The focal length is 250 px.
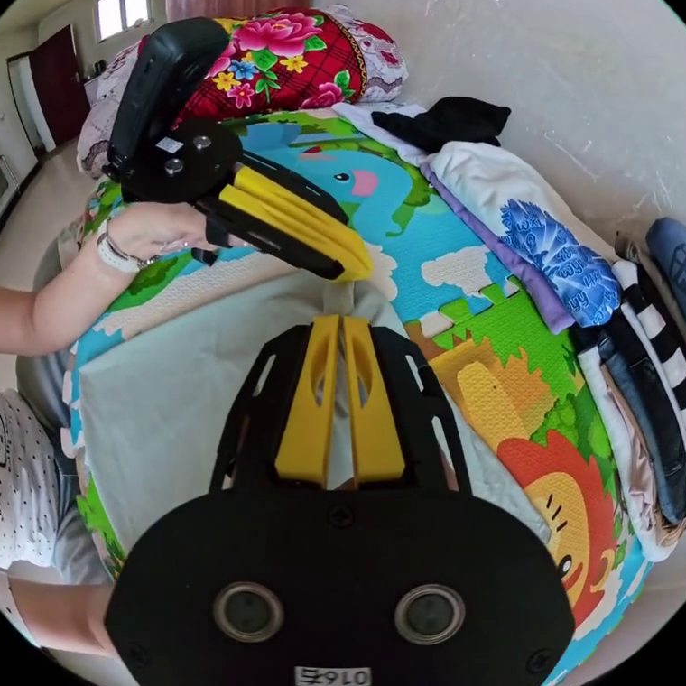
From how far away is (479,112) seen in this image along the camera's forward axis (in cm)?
52.4

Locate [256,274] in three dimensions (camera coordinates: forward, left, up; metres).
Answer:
(0.342, 0.124, 0.097)

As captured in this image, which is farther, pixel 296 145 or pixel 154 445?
pixel 296 145

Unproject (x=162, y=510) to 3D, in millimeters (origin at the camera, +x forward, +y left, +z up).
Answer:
(192, 187, -180)

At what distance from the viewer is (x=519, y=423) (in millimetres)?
288

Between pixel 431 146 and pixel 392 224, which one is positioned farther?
pixel 431 146

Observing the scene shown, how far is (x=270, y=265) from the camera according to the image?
13.85 inches

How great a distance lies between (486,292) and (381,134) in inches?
22.42

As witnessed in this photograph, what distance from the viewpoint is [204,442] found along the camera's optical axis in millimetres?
229

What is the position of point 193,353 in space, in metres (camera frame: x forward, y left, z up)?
(0.270, 0.176, -0.015)

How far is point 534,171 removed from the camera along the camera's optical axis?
0.471 metres

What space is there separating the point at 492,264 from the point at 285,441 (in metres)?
0.494

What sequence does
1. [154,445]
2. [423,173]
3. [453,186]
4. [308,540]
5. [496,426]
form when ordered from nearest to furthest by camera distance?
[308,540]
[154,445]
[496,426]
[453,186]
[423,173]

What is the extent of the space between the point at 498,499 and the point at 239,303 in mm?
396

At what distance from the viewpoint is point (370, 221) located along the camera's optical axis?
0.421 meters

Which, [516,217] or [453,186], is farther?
[453,186]

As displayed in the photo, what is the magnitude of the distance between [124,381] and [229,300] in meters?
0.176

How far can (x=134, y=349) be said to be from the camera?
26.1 centimetres

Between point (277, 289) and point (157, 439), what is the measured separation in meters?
0.233

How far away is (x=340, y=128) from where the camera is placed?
1.966 feet

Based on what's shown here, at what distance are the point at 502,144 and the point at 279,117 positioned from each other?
735mm

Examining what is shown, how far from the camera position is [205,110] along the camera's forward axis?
49.4 cm

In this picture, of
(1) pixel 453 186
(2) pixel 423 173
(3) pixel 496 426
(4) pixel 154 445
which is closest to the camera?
(4) pixel 154 445
